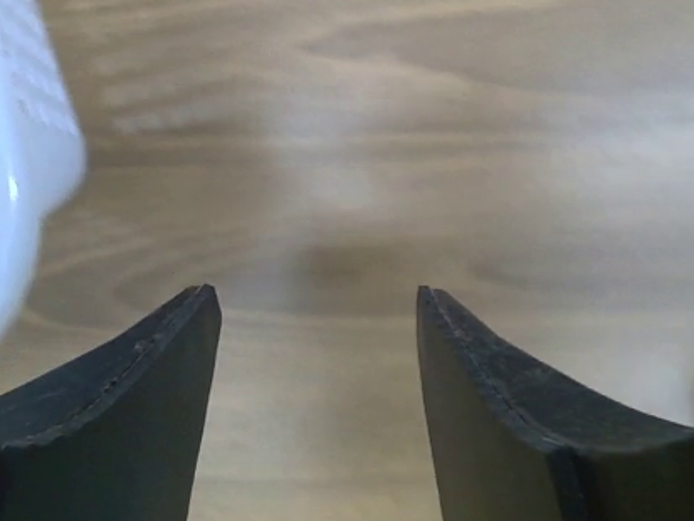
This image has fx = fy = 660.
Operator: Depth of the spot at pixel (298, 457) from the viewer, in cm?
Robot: 22.2
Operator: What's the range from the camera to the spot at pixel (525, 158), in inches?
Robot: 7.9
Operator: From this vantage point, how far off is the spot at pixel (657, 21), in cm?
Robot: 19.1
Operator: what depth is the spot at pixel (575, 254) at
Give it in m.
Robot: 0.203
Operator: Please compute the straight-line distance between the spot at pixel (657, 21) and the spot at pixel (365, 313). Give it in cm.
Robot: 12.5
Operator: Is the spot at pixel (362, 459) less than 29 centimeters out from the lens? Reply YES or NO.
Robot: YES
